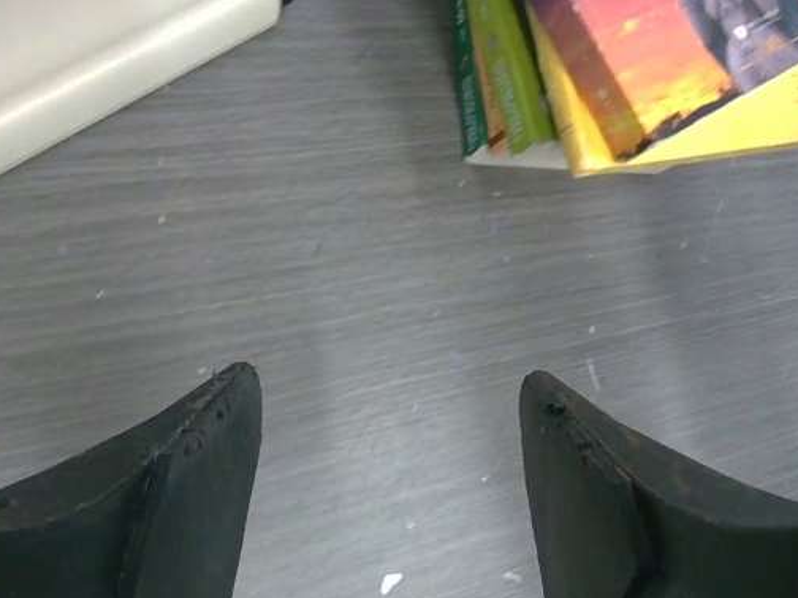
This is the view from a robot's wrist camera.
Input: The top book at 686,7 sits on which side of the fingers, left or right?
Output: right
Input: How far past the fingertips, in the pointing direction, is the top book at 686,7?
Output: 0.177 m
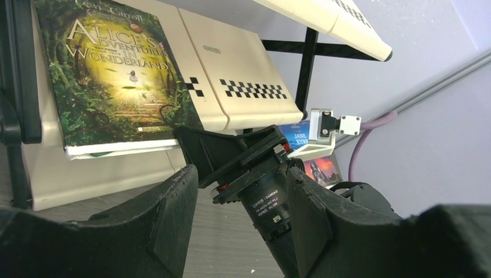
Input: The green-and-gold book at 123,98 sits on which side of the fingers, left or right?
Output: left
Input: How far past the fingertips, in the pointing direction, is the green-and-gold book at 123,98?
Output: 0.124 m
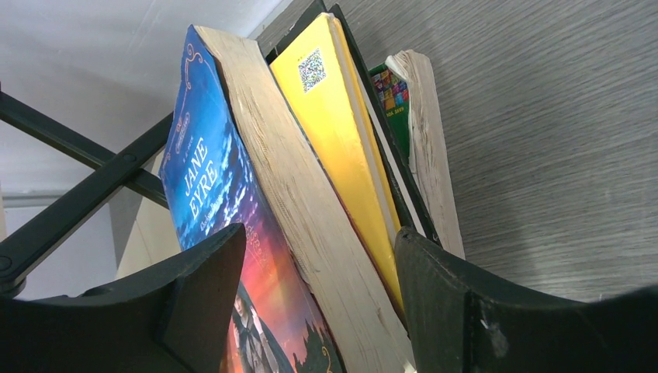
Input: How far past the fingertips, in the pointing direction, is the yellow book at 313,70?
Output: 0.081 m
